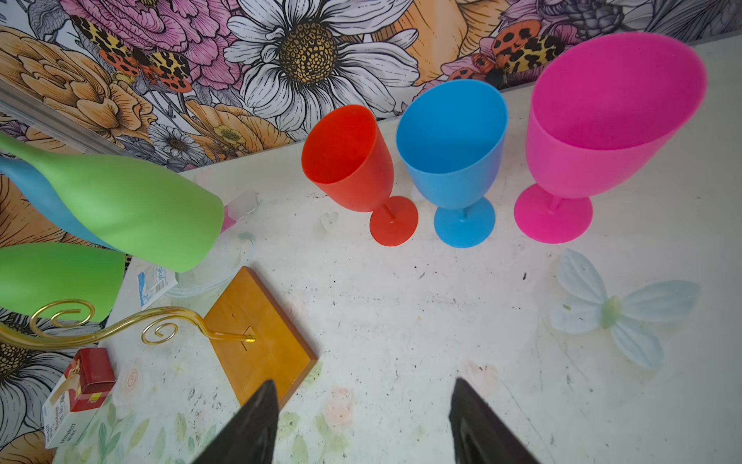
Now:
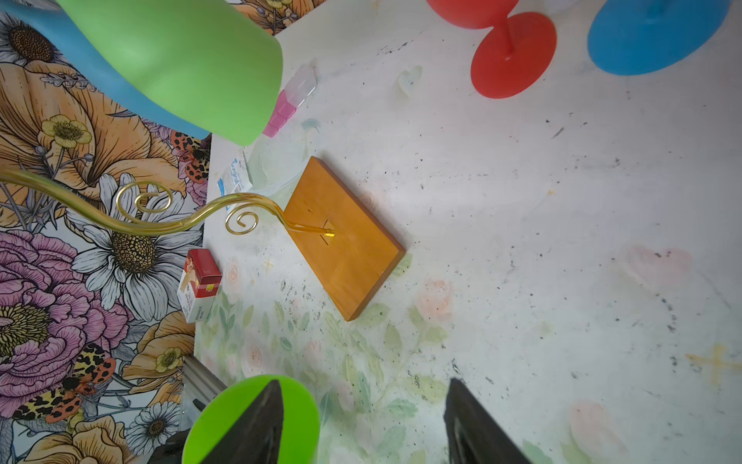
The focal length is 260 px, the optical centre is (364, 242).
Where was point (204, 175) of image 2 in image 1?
[125, 266]
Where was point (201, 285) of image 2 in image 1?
[83, 395]
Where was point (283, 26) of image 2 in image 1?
[235, 155]
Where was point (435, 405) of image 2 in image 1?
out of view
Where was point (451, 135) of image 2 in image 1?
[356, 266]
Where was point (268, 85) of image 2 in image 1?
[210, 238]
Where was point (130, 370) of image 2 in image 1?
out of view
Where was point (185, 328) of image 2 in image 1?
[38, 458]
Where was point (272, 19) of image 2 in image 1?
[226, 149]
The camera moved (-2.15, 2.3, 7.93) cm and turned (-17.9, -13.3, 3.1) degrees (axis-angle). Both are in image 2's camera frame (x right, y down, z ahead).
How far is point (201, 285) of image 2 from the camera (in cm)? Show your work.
Same point in image 1: (83, 395)
Lens distortion: small, but non-square pixels can throw off triangulation
Depth by eye ≈ 58.9 cm
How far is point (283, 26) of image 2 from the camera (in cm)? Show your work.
Same point in image 1: (235, 155)
Lens distortion: small, but non-square pixels can throw off triangulation
Depth by eye ≈ 52.9 cm
